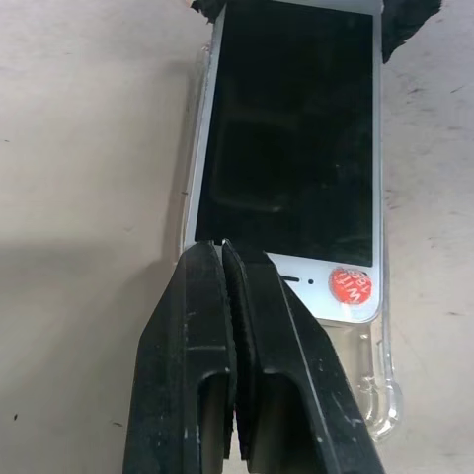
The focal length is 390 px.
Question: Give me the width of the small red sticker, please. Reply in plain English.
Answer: The small red sticker: about 1.1 cm.

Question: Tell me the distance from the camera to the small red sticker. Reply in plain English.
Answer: Around 10.1 cm.

